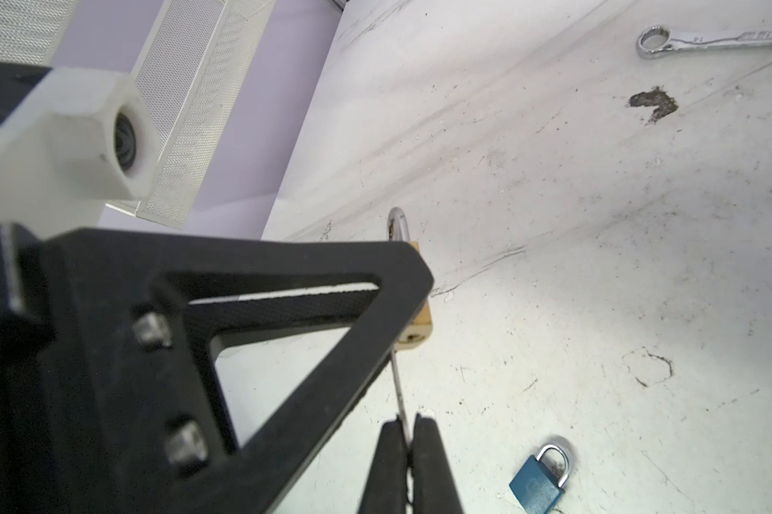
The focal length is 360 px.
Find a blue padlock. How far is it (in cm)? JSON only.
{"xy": [538, 488], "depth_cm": 21.8}
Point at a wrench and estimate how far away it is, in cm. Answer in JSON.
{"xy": [659, 39], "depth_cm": 26.3}
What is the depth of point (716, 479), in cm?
17.9
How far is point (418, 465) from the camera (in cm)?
7.5
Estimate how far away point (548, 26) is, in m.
0.339
